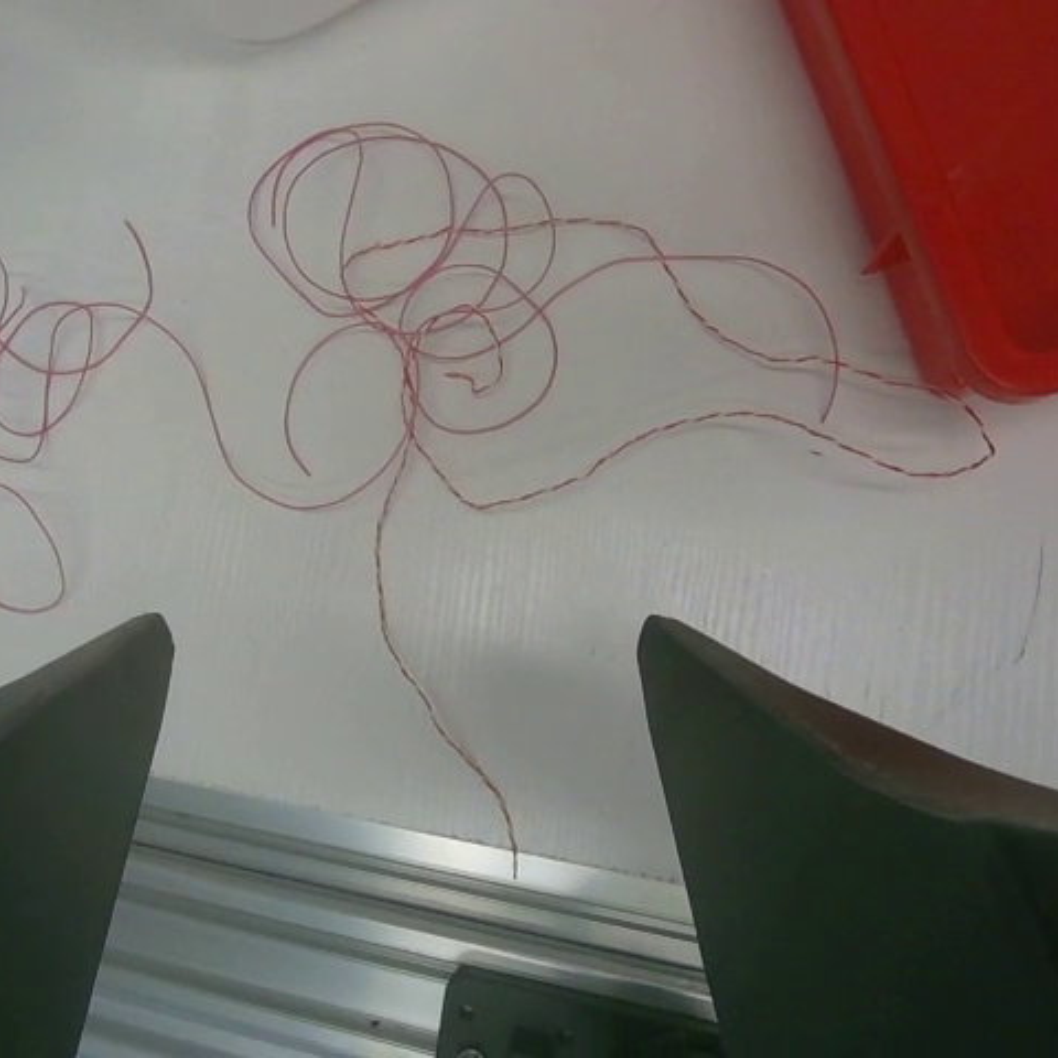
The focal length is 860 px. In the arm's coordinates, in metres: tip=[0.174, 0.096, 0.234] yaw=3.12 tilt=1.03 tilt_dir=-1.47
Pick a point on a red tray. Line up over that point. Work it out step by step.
Red tray: at (966, 104)
Going straight down, the gripper lands at: (506, 651)
Gap right in the image ≈ 0.191 m
Gap up in the image ≈ 0.220 m
Image right, in the arm's axes = (cos(yaw), sin(yaw)) = (cos(3.12), sin(3.12)) = (-1.000, 0.022)
Image up, in the arm's axes = (-sin(yaw), cos(yaw)) = (-0.022, -1.000)
Move = gap right × image right + gap up × image up = 0.191 × (-1.000, 0.022) + 0.220 × (-0.022, -1.000) = (-0.196, -0.216) m
New position = tip + move = (0.174, 0.096) + (-0.196, -0.216) = (-0.022, -0.120) m
Length of the move = √((-0.196)² + (-0.216)²) = 0.292 m
Lined up before moving (within 0.02 m)? 0.292 ≥ 0.02, so no
